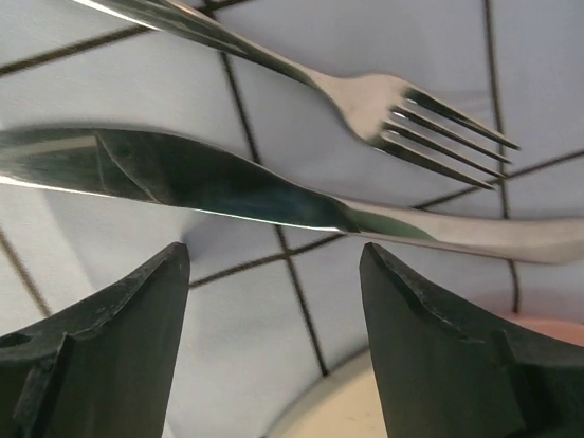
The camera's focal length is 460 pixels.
Along the approach vector, what's the offset from the TCP to the silver fork located at (380, 103)? Round it. -> 0.03 metres
What's the left-right separation from the fingertips to the thin silver utensil located at (156, 167)? Round it. -> Left: 0.04 metres
Which way is the silver fork located at (380, 103) from the fingertips, left or right, and how far? Round it. -> Right: 0.03 metres
